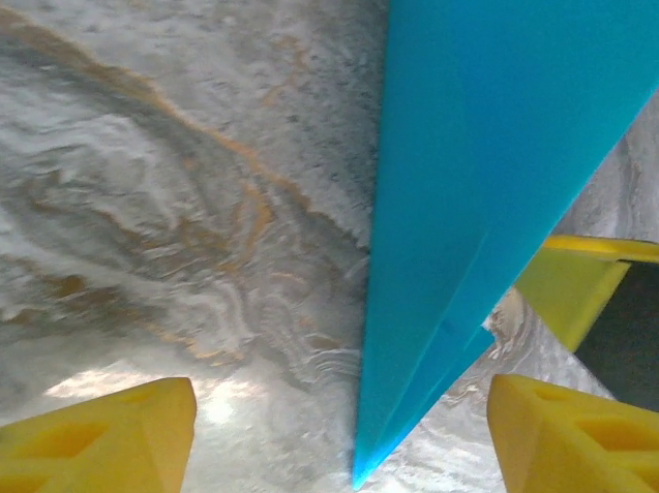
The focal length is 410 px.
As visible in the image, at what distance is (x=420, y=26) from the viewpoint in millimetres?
106

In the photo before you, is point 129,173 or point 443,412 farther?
point 443,412

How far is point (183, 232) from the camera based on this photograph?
0.345ft

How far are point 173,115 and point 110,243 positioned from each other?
0.111ft

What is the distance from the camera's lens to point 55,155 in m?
0.086

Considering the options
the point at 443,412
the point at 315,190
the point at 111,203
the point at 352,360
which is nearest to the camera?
the point at 111,203

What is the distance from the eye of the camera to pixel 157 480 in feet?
0.251

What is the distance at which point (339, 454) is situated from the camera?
16.7 cm

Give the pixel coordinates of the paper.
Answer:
(484,153)

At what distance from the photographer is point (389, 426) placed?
149 millimetres

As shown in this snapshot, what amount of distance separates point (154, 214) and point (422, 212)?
0.071m

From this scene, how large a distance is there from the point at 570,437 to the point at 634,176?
0.254 m

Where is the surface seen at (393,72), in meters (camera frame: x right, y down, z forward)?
(0.019, -0.051, 0.118)

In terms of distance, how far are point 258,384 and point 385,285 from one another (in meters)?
0.053

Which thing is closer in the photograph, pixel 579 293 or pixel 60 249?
pixel 60 249

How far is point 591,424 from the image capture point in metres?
0.068

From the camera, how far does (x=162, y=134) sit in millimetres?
96

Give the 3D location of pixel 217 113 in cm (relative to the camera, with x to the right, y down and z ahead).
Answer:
(-2.8, -3.3, 10.1)
